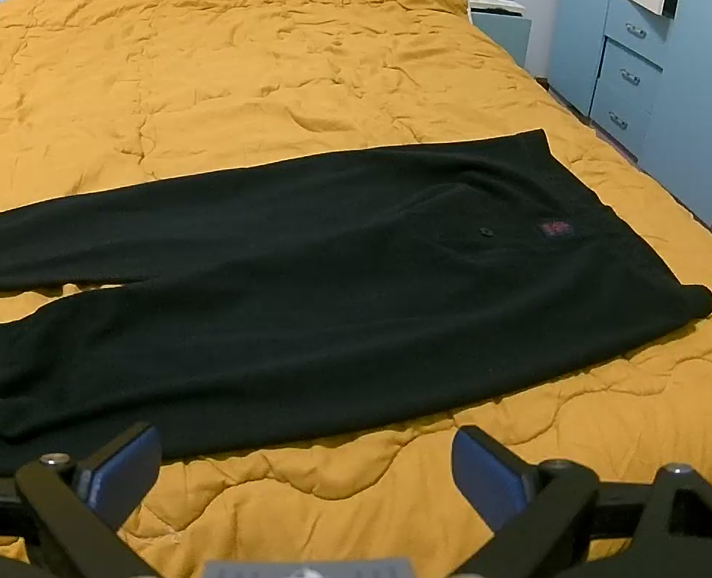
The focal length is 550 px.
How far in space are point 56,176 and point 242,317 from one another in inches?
14.86

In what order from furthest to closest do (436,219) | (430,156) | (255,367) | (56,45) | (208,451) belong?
(56,45) → (430,156) → (436,219) → (255,367) → (208,451)

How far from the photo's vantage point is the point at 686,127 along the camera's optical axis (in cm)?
145.1

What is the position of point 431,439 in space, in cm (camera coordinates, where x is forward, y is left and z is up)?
(31.8, -4.5, -8.8)

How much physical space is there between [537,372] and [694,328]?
17.1cm

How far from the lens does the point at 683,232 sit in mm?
536

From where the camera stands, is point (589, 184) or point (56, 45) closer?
point (589, 184)

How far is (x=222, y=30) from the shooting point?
108.9 cm

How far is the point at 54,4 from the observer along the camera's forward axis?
3.927 ft

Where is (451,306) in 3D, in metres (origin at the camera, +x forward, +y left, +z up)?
(0.407, -0.070, -0.012)

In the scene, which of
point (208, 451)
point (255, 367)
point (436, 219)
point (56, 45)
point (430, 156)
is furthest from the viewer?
point (56, 45)

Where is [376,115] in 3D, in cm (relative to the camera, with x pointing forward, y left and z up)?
(70.2, -2.9, 22.6)

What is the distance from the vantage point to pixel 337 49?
966 mm

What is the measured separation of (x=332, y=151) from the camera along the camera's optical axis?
2.064 feet

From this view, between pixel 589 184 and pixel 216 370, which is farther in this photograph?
pixel 589 184

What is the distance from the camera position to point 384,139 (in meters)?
0.649

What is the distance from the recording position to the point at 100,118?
735 millimetres

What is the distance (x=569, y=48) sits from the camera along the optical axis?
2046 millimetres

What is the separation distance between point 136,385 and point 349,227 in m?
0.223

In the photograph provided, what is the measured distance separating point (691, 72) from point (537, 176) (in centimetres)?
125.9

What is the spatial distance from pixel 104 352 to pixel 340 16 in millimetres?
1091

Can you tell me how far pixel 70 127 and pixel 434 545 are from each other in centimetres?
73.5

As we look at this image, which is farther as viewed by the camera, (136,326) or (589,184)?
(589,184)
